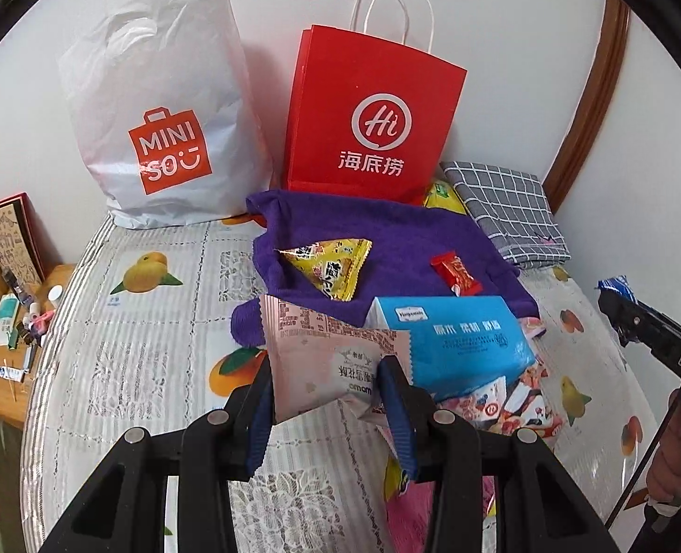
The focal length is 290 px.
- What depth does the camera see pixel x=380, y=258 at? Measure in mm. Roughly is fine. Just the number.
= 368
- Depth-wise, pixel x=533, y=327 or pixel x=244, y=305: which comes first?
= pixel x=244, y=305
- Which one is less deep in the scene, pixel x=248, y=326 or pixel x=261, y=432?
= pixel x=261, y=432
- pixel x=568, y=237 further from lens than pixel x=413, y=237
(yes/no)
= Yes.
